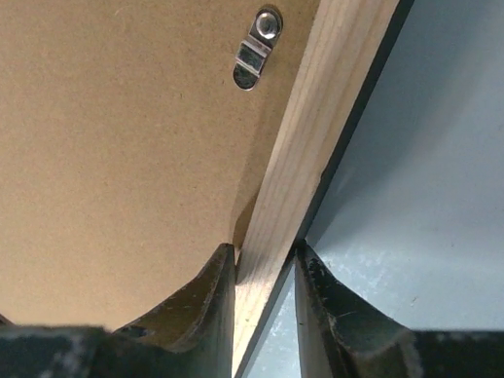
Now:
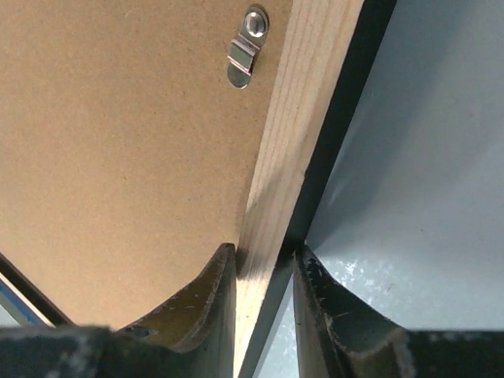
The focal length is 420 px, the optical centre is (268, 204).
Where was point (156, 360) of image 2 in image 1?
on the gripper
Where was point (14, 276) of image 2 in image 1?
out of view
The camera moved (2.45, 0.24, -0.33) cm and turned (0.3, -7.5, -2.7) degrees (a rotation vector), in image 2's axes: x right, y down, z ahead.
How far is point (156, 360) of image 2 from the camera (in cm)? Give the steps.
Match in image 1: it moves with the camera, so can't triangulate
Depth ≈ 4.4 cm
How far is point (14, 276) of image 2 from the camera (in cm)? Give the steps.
Match in image 1: out of view, so can't triangulate
Depth ≈ 38.5 cm
